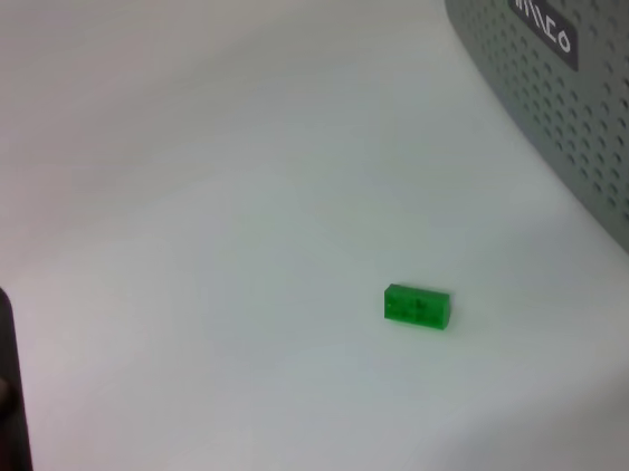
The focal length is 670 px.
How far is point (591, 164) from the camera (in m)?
0.307
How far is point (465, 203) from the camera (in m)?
0.371
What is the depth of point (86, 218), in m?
0.439
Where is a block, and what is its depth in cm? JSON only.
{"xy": [416, 307], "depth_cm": 33.4}
